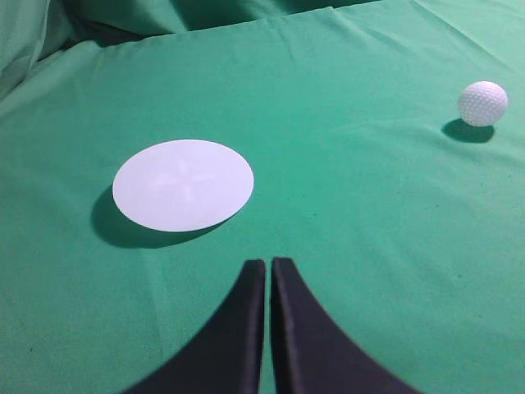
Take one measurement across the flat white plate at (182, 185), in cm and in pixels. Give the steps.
Real span ≈ 11.8 cm
Edge pixels: (112, 185), (253, 185)
Span in pixels = 253 - 112 = 141 px
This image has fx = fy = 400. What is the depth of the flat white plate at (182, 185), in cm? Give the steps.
Distance from the camera = focal length * real span / span in pixels = 400 * 11.8 / 141 = 33.5 cm
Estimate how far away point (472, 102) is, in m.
0.352
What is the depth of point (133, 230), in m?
0.317
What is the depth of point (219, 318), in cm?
8.4
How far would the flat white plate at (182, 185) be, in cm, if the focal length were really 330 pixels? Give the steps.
Distance from the camera = focal length * real span / span in pixels = 330 * 11.8 / 141 = 27.6 cm
